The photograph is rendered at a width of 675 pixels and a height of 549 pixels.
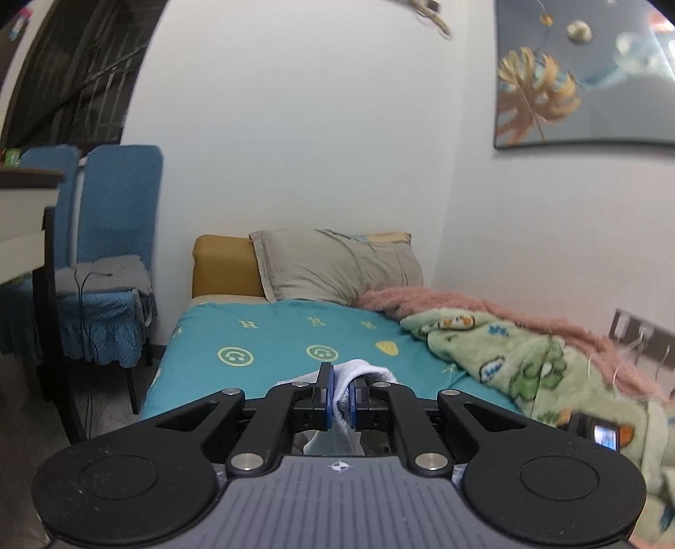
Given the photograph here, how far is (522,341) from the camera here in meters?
0.731

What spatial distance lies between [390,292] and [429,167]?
726 mm

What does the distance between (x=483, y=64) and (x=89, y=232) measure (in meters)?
1.969

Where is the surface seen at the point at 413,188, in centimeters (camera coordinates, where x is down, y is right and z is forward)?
(-50.0, 34.8, 140.4)

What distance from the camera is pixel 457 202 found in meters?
1.407

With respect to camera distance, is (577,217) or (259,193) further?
(259,193)

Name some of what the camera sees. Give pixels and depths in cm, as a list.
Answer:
- pink fuzzy throw (464,302): 94.3 cm
- mustard-yellow headboard (224,266): 107.4 cm
- pale green cartoon-print blanket (527,363): 62.6 cm
- beige pillow (338,266): 113.9 cm

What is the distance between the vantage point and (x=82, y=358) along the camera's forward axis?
2.398ft

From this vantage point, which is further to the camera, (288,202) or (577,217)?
(288,202)

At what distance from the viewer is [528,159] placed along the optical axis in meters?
0.984

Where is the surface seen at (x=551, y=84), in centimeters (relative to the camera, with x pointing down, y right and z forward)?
(-79.9, 80.8, 78.8)

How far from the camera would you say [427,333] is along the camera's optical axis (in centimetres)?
88.4

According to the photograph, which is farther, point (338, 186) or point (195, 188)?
point (338, 186)

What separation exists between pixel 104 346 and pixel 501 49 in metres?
2.000

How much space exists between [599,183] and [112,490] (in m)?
1.166

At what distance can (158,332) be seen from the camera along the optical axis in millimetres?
1208

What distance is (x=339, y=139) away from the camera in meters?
1.238

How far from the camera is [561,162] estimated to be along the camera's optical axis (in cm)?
83.7
